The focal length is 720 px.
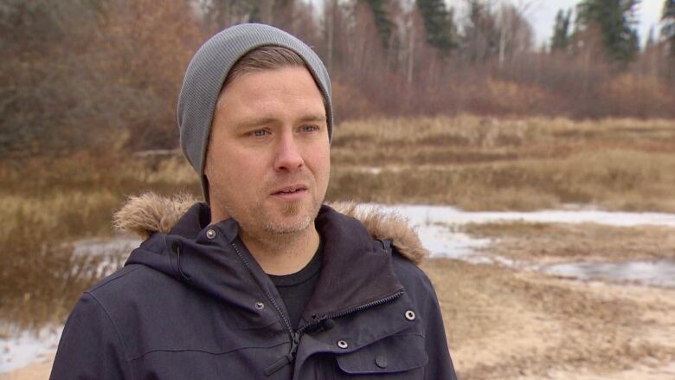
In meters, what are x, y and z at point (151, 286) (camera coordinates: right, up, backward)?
(-0.41, -0.21, -1.58)

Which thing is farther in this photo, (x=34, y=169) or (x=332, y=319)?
(x=34, y=169)

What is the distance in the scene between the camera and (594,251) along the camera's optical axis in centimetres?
1229

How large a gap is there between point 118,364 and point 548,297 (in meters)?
8.42

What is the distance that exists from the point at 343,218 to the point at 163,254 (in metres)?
0.50

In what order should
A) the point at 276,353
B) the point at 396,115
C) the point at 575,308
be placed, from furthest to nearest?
the point at 396,115
the point at 575,308
the point at 276,353

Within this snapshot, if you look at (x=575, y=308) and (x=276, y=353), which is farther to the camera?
(x=575, y=308)

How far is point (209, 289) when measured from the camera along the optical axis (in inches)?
61.7

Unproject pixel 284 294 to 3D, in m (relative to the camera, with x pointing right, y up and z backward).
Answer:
(-0.13, -0.25, -1.73)

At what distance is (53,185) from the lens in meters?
13.9

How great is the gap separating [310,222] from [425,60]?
45910 millimetres

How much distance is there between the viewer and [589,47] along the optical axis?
5128 cm

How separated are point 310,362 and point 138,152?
19.3m

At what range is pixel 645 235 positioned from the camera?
541 inches

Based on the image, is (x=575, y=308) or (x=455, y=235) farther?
(x=455, y=235)

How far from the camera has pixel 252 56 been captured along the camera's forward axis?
1.68 metres

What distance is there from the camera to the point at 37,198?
12656 mm

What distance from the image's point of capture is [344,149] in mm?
26938

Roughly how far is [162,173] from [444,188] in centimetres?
711

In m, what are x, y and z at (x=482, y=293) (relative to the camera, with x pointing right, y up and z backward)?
(1.89, -1.34, -9.45)

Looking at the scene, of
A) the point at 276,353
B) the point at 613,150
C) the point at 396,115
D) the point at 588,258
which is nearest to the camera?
the point at 276,353

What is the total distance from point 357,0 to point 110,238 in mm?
39195

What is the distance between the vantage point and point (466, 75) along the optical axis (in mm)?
43688
